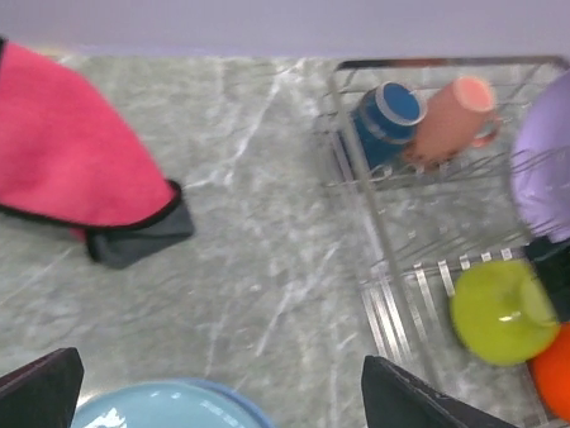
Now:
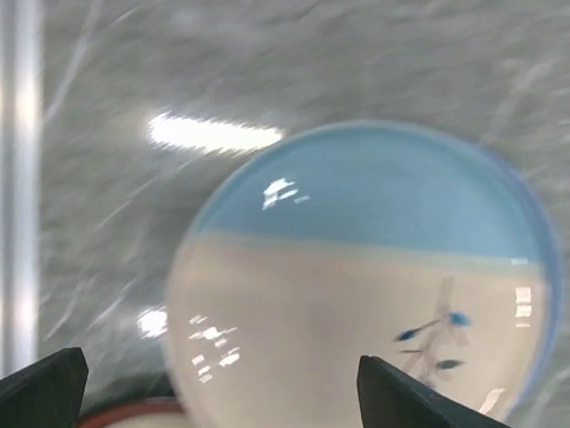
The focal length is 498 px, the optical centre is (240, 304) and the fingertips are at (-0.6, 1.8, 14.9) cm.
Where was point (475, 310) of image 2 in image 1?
out of view
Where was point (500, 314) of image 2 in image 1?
out of view
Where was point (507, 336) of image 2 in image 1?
out of view
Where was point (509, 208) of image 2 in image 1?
[230, 408]
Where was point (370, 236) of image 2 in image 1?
out of view
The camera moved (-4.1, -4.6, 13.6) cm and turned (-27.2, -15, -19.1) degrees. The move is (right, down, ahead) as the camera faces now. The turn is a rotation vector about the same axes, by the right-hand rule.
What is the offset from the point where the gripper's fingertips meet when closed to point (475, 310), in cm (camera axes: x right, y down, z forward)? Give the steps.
Same point in image 1: out of view, so can't triangulate
Depth ≈ 27.3 cm
Right of the camera = (x − centre x) × depth ÷ focal length = (475 − 240) × 27.3 ÷ 498 = 12.9 cm
Down from the camera = (y − centre y) × depth ÷ focal length = (310 − 304) × 27.3 ÷ 498 = 0.3 cm
From the fingertips = (right, down, depth) − fingertips = (12.9, 0.3, 27.3) − (-0.6, 1.8, 14.9) = (13.5, -1.5, 12.4) cm
Between the fingers? no
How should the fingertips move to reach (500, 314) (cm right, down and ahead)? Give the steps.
Same point in image 1: out of view, so can't triangulate
Depth ≈ 27.4 cm
Right of the camera ≈ 14.5 cm
Down from the camera ≈ 0.6 cm
From the fingertips = (right, down, depth) − fingertips = (14.5, 0.6, 27.4) − (-0.6, 1.8, 14.9) = (15.1, -1.2, 12.5) cm
Between the fingers? no
